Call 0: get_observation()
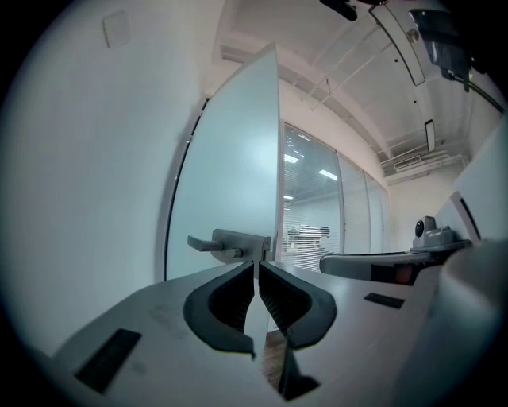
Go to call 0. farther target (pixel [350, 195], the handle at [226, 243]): pixel [350, 195]
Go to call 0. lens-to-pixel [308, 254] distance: 1148 millimetres
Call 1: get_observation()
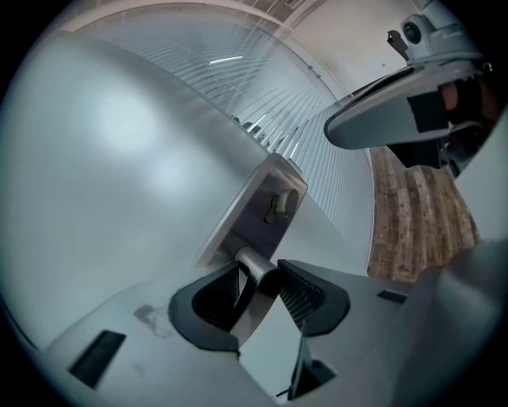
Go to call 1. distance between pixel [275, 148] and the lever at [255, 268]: 289 millimetres
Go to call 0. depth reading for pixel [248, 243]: 200 millimetres
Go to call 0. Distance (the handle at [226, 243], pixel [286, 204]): 958 millimetres
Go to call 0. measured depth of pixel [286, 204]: 1125 millimetres
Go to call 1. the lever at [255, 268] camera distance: 88 millimetres
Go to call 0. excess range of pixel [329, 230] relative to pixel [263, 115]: 1034 millimetres
